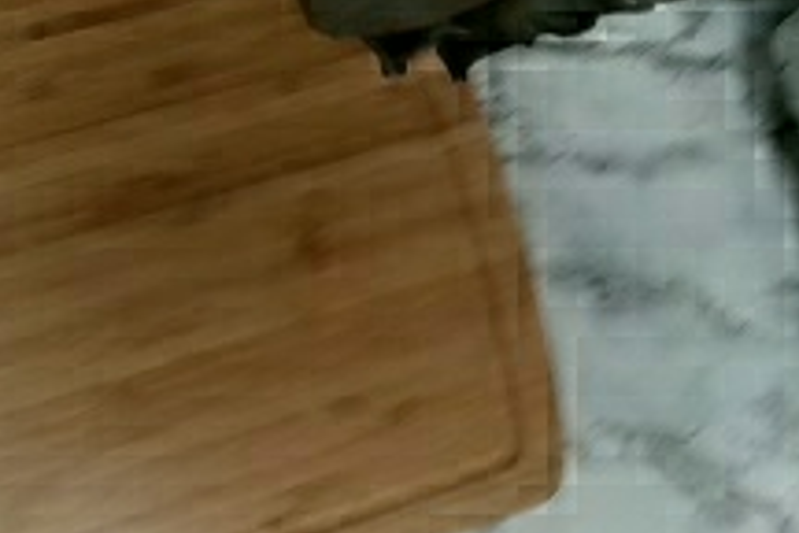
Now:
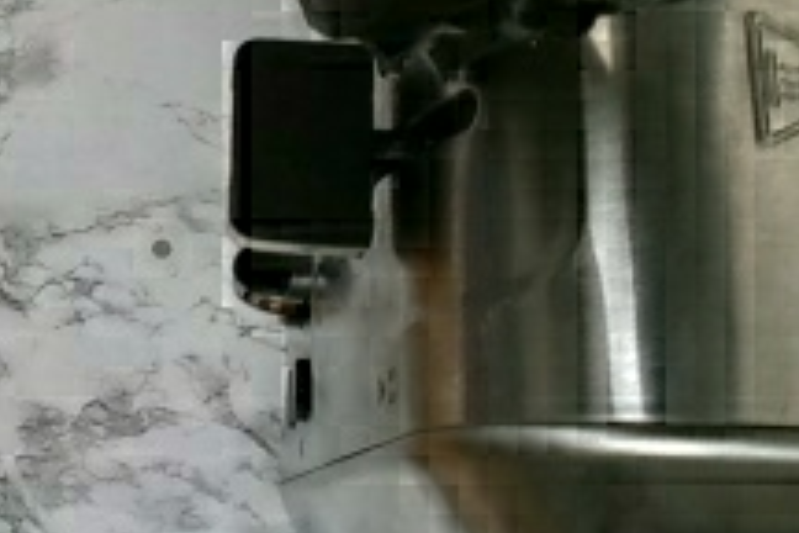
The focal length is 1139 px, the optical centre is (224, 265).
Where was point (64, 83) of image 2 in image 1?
out of view
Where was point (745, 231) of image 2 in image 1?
out of view
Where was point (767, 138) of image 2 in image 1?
out of view
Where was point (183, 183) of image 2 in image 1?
out of view
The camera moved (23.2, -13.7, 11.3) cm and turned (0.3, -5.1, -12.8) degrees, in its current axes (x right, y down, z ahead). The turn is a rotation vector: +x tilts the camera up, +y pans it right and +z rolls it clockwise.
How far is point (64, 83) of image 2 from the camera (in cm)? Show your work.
Same point in image 1: out of view, so can't triangulate
Depth ≈ 36.3 cm
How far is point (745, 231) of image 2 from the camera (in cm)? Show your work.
Same point in image 1: out of view, so can't triangulate
Depth ≈ 16.8 cm
